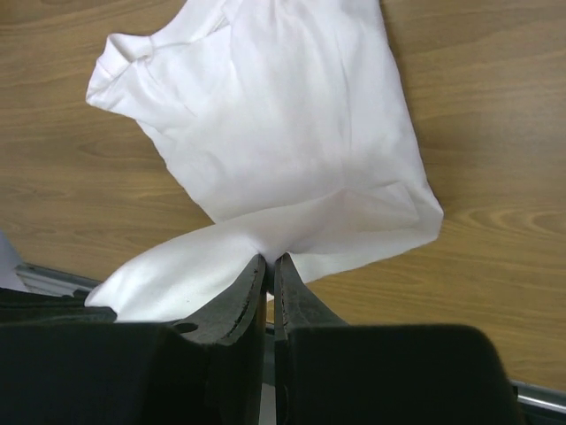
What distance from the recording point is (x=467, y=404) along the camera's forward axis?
0.029m

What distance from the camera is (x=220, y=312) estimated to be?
84 millimetres

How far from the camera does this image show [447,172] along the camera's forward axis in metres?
0.262

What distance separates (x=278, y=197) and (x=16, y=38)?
31.6cm

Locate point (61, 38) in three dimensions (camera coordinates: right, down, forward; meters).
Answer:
(-0.215, -0.169, 0.332)

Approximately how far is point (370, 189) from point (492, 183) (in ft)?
0.287

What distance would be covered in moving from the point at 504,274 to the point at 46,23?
1.550 ft

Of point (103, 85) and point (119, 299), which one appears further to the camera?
point (103, 85)

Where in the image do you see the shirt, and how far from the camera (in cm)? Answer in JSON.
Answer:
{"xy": [265, 115], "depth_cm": 28.5}

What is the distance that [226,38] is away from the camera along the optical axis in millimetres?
268

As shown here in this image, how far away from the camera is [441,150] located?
254mm

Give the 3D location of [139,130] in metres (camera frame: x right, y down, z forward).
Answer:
(-0.150, -0.087, 0.359)

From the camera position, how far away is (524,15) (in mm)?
196

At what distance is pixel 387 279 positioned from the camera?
34.0 centimetres

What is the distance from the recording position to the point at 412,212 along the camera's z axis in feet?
0.897

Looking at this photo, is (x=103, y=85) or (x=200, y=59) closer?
(x=200, y=59)

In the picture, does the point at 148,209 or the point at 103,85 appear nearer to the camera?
the point at 103,85

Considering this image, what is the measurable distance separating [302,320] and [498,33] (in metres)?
0.220
